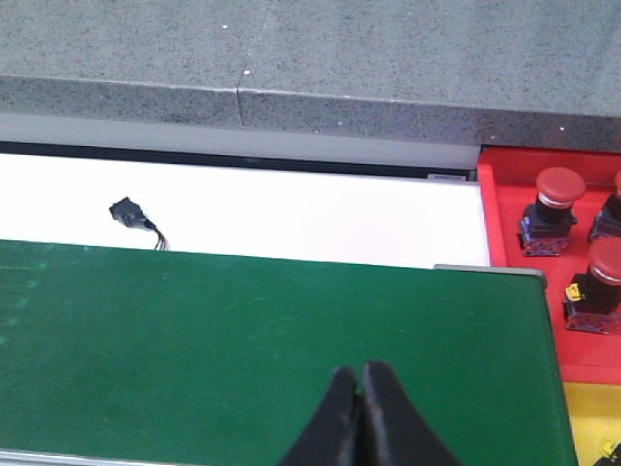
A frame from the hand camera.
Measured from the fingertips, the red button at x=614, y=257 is 32.9 cm away.
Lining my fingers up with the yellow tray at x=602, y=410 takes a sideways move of 16.6 cm to the right.
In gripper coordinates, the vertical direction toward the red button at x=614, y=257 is down.
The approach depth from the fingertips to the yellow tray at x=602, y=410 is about 22.9 cm.
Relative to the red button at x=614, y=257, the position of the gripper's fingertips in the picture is lower.
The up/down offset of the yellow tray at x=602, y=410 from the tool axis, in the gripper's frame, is 16.5 cm down.
